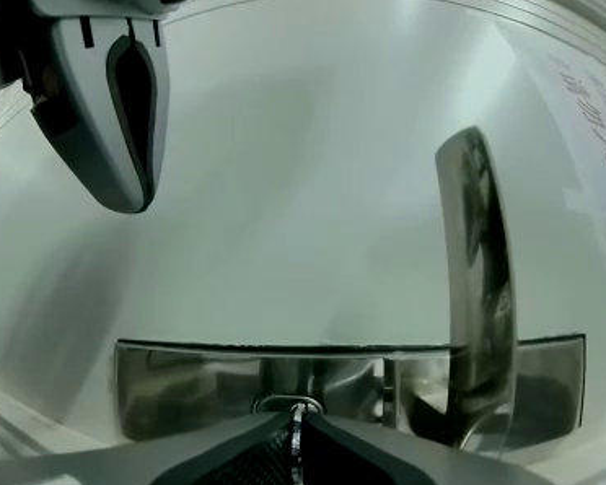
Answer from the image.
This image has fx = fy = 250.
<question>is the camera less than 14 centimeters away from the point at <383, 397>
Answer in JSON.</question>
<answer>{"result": true}</answer>
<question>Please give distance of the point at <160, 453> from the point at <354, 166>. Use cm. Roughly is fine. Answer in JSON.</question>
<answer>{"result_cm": 18}</answer>
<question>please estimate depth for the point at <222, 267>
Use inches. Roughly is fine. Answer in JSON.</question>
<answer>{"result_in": 6}</answer>
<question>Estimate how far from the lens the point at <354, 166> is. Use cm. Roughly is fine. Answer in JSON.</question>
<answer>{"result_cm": 17}</answer>
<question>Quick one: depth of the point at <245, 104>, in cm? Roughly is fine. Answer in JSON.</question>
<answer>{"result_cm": 20}</answer>
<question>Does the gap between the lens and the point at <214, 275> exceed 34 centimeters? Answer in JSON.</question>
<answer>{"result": false}</answer>
